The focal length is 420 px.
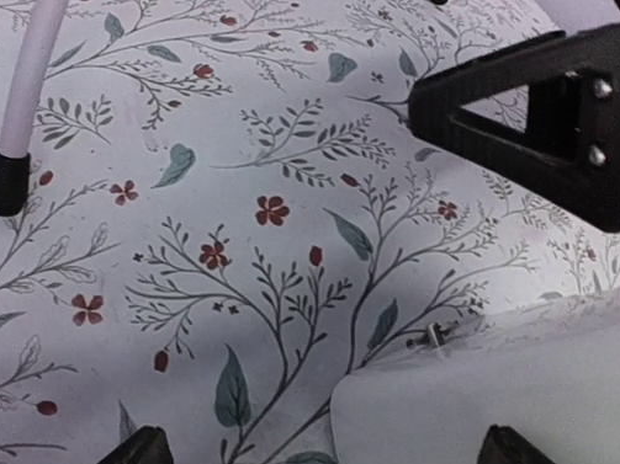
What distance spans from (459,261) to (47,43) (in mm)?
220

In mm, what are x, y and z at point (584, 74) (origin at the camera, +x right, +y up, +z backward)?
(80, 47, -100)

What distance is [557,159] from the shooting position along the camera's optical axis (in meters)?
0.116

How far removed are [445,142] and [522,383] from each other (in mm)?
80

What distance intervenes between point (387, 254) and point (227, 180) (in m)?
0.086

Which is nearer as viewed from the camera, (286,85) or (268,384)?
(268,384)

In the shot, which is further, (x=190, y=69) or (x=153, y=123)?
(x=190, y=69)

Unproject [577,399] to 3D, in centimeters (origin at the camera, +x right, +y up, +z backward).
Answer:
(5.9, -3.7, -7.5)

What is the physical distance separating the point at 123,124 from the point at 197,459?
15.4cm

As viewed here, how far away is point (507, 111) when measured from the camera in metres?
0.309

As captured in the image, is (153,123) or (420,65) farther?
(420,65)

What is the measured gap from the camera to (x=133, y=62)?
0.207m

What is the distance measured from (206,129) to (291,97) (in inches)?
2.21

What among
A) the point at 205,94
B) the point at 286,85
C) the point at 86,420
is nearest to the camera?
the point at 86,420

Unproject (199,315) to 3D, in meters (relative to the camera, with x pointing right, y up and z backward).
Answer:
(-0.045, -0.033, -0.163)

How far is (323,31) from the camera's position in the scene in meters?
0.271

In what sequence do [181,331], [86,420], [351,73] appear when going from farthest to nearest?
1. [351,73]
2. [181,331]
3. [86,420]

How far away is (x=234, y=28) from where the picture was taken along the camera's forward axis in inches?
9.58

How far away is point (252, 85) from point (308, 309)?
12.9 cm

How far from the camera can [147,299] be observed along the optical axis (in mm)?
158

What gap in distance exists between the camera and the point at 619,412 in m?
0.066

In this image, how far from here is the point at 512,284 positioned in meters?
0.227

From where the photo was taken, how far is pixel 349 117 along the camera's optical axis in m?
0.240
